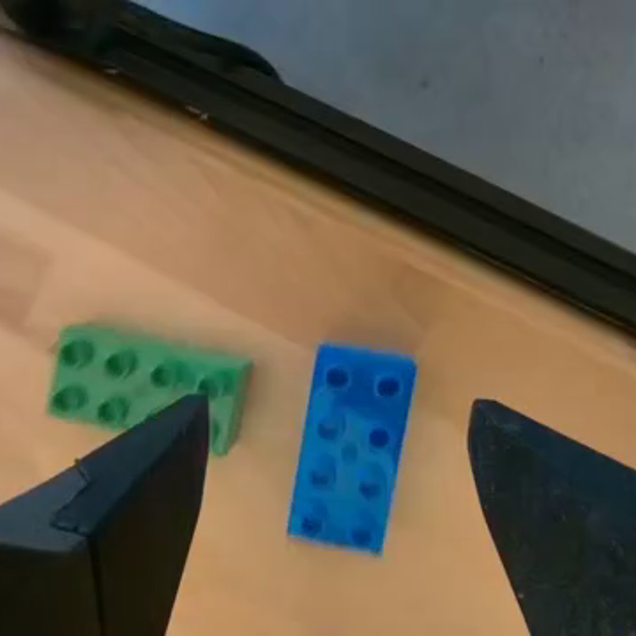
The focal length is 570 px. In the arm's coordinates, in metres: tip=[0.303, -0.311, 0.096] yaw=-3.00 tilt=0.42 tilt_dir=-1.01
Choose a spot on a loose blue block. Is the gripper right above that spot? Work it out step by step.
Loose blue block: pixel (350, 444)
Going straight down, the gripper lands at: (367, 387)
Gap right in the image ≈ -0.006 m
Gap up in the image ≈ -0.020 m
Image right, in the arm's axes = (cos(yaw), sin(yaw)) = (cos(-3.00), sin(-3.00)) = (-0.990, -0.141)
Image up, in the arm's axes = (-sin(yaw), cos(yaw)) = (0.141, -0.990)
Move = gap right · image right + gap up · image up = -0.006 · (-0.990, -0.141) + (-0.020) · (0.141, -0.990) = (0.003, 0.021) m
Target = tip + move = (0.303, -0.311) + (0.003, 0.021) = (0.306, -0.290) m
Distance to move = √(0.003² + 0.021²) = 0.021 m
Lined up (within 0.02 m)? 0.021 ≥ 0.02, so no
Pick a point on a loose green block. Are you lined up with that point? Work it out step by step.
Loose green block: pixel (149, 382)
Going straight down, the gripper lands at: (367, 387)
Gap right in the image ≈ -0.081 m
Gap up in the image ≈ 0.000 m
Image right, in the arm's axes = (cos(yaw), sin(yaw)) = (cos(-3.00), sin(-3.00)) = (-0.990, -0.141)
Image up, in the arm's axes = (-sin(yaw), cos(yaw)) = (0.141, -0.990)
Move = gap right · image right + gap up · image up = -0.081 · (-0.990, -0.141) + 0.000 · (0.141, -0.990) = (0.080, 0.011) m
Target = tip + move = (0.303, -0.311) + (0.080, 0.011) = (0.383, -0.300) m
Distance to move = √(0.080² + 0.011²) = 0.081 m
Lined up (within 0.02 m)? 0.081 ≥ 0.02, so no
